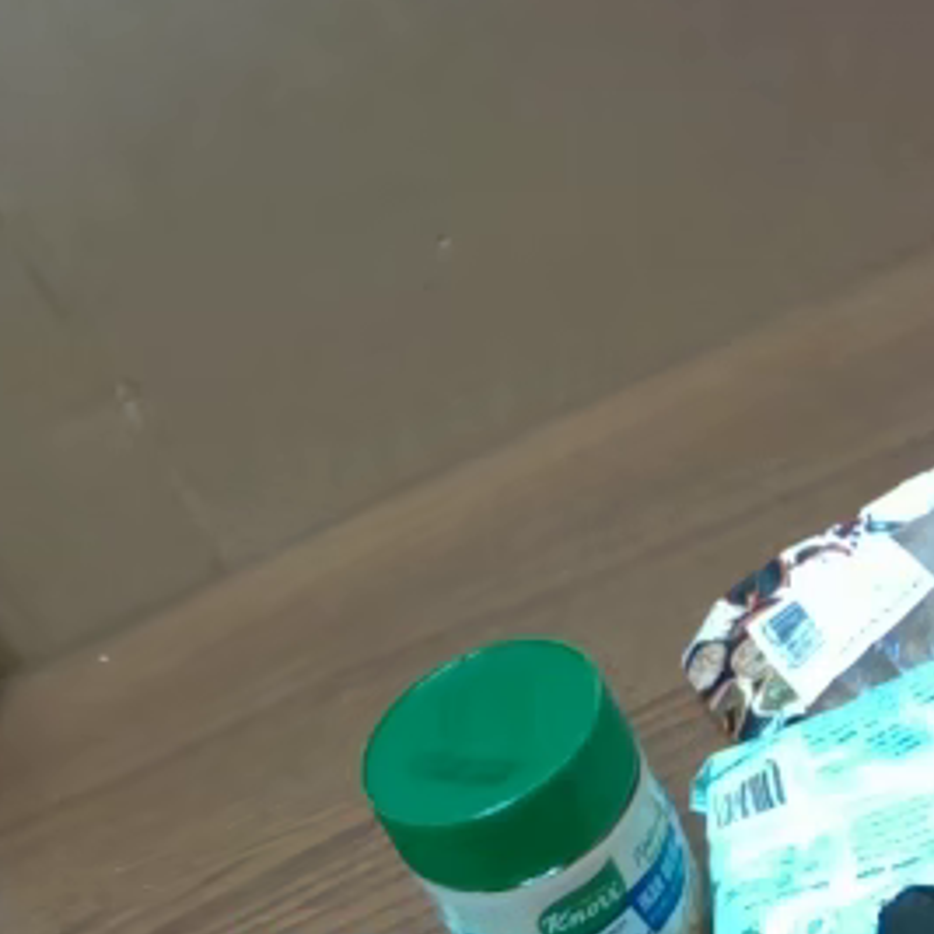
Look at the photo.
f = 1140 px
How wide do my fingers need to spread to hold the white barcode label @ (855, 585)?
5.0cm
Depth reading at the white barcode label @ (855, 585)?
32.6cm
